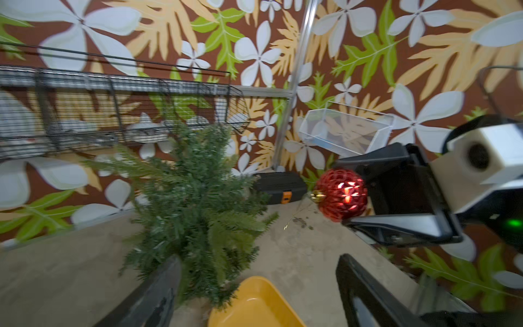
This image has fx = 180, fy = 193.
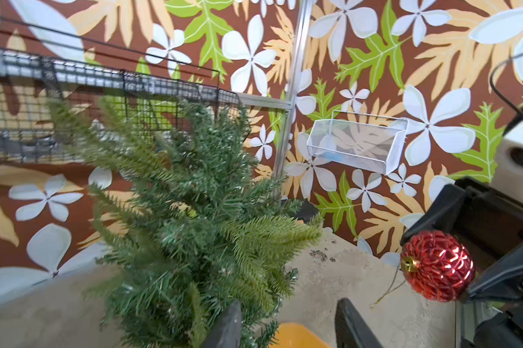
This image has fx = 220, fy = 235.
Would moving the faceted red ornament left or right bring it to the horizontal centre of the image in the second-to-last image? Left
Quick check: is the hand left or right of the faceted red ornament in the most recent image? Left
